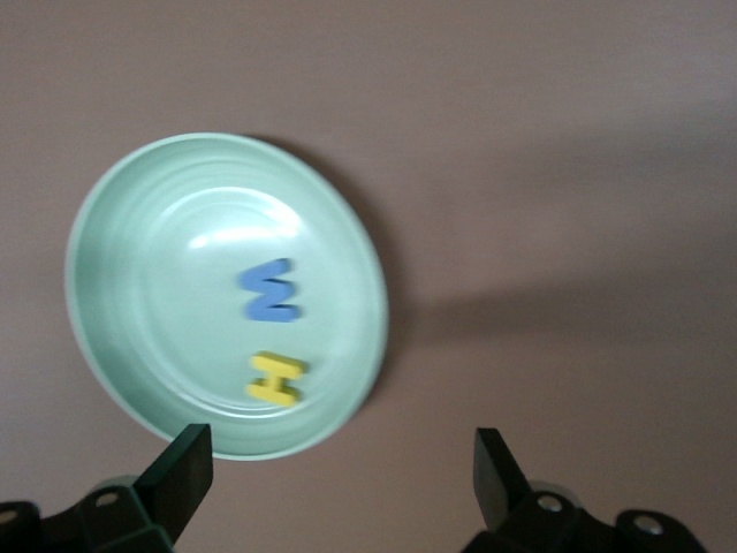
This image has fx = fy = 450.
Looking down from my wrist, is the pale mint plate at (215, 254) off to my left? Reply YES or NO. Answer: YES.
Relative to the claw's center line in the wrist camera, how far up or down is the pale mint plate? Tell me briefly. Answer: Around 0.069m up, I think.
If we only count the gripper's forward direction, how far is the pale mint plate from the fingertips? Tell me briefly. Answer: The pale mint plate: 0.120m.
